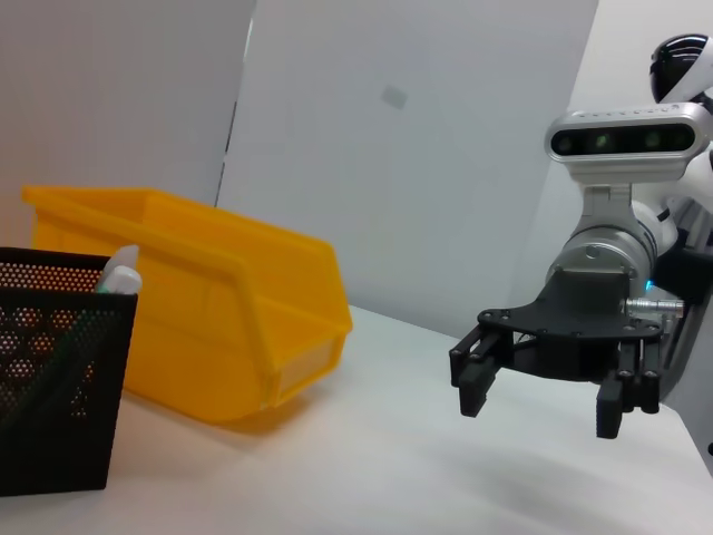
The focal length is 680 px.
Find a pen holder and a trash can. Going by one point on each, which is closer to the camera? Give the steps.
Pen holder: pixel (51, 391), depth ≈ 33.7 cm
Trash can: pixel (223, 324), depth ≈ 43.5 cm
Compare the depths: 33.7 < 43.5
Closer to the camera: pen holder
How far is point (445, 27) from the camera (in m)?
0.81
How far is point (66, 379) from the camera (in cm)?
33.9
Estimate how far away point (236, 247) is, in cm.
56.6
